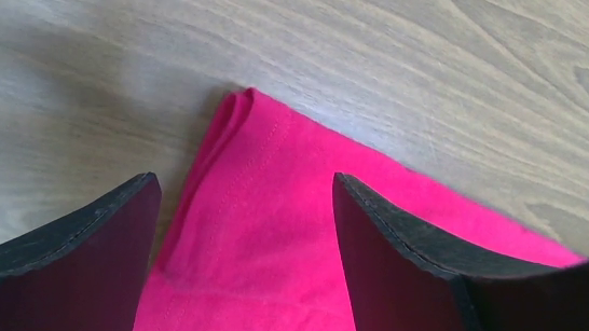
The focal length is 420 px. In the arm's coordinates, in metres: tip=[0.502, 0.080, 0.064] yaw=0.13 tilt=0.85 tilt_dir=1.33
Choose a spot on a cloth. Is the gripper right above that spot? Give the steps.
Cloth: at (245, 304)
Where the gripper would land: (221, 166)
Offset right in the picture: about 0.016 m
Offset up in the picture: about -0.073 m
Picture right, in the arm's axes = (cos(yaw), sin(yaw)) = (cos(0.13), sin(0.13)) = (0.992, 0.130)
Picture up, in the arm's axes = (-sin(yaw), cos(yaw)) = (-0.130, 0.992)
Move = offset right * picture right + offset up * picture up = 0.016 * (0.992, 0.130) + (-0.073) * (-0.130, 0.992) = (0.025, -0.070) m
Goal = tip + move = (0.502, 0.080) + (0.025, -0.070) = (0.527, 0.010) m
Length of the move = sqrt(0.025^2 + (-0.070)^2) = 0.074 m
Lined up (within 0.02 m)? 0.074 >= 0.02, so no
